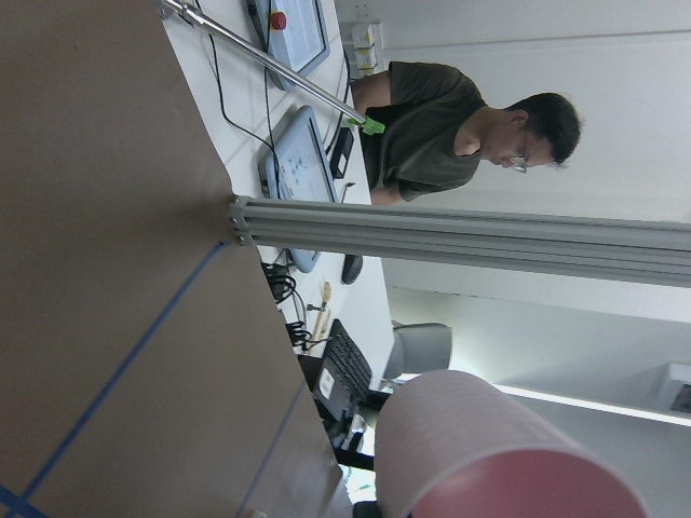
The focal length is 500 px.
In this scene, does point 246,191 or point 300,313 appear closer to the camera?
point 246,191

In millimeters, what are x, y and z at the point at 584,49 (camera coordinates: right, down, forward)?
(1034, -923, 2170)

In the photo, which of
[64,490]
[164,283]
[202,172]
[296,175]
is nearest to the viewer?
[64,490]

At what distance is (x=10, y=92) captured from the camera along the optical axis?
1.239 feet

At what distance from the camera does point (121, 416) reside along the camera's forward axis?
518mm

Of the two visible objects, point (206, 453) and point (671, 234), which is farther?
point (206, 453)

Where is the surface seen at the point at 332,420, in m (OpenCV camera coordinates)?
(-0.035, 0.399, 1.265)

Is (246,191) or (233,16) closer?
(233,16)

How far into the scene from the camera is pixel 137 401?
538 mm

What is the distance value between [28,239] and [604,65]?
2409mm

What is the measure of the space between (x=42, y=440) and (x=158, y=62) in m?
0.377

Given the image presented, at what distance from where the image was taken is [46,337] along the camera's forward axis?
1.404 feet

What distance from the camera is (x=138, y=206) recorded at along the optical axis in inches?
20.07

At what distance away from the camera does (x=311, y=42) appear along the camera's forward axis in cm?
98.6

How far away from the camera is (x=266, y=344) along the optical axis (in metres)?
0.789

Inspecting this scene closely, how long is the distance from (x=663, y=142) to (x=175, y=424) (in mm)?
2536

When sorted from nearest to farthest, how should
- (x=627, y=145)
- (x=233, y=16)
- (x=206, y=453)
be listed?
(x=206, y=453), (x=233, y=16), (x=627, y=145)

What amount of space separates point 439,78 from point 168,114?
1.083m

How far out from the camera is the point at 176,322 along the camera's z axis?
58.3 centimetres

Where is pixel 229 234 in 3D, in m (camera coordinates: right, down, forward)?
(-0.153, -0.036, 0.658)

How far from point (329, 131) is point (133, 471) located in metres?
0.846

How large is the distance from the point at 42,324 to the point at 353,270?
3.204 ft

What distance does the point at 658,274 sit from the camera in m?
0.500
